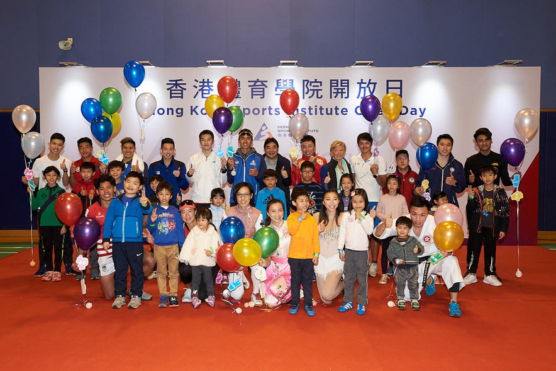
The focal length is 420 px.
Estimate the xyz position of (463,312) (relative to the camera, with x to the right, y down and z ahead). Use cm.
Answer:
(178, 121, 404)

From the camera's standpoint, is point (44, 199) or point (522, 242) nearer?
point (44, 199)

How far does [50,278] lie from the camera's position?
5129 mm

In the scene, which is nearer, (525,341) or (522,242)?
(525,341)

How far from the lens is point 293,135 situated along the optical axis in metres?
6.19

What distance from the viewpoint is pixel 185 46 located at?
7750mm

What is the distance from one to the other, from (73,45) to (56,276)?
463 centimetres

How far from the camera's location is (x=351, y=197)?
4.17 metres

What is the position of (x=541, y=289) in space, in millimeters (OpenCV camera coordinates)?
(2990, 1179, 4793)

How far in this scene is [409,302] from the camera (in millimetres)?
4285

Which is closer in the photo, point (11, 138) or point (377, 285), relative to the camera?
point (377, 285)

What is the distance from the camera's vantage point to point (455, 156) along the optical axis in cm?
727

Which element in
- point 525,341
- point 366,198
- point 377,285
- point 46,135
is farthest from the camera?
point 46,135

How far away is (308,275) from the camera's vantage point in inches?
159

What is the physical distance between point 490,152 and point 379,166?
1.41 m

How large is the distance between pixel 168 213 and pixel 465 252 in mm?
4903

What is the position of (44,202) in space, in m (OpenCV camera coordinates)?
(-2.87, 0.21, 5.20)

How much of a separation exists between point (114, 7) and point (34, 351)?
6457 millimetres

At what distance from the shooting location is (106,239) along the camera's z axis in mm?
4176

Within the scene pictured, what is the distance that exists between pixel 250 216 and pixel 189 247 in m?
0.73

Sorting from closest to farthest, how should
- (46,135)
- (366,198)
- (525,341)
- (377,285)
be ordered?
(525,341) < (366,198) < (377,285) < (46,135)

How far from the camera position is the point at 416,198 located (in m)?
4.36

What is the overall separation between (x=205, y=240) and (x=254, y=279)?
66 cm
